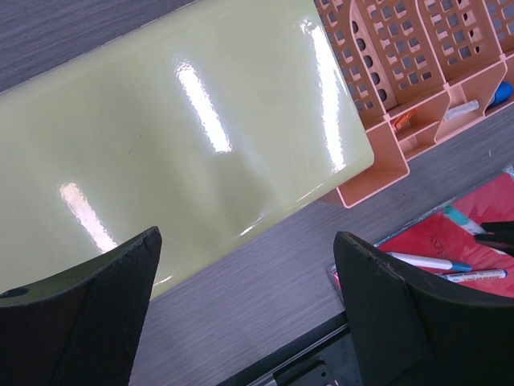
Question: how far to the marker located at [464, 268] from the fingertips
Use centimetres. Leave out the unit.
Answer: 41

